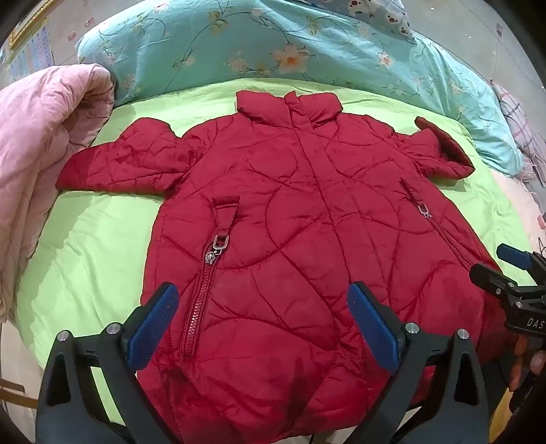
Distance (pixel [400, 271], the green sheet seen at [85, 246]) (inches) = 18.8
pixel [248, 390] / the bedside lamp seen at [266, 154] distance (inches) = Not found.
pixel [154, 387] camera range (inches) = 5.5
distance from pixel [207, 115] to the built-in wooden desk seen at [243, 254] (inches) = Not in the image.
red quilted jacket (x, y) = [290, 212]
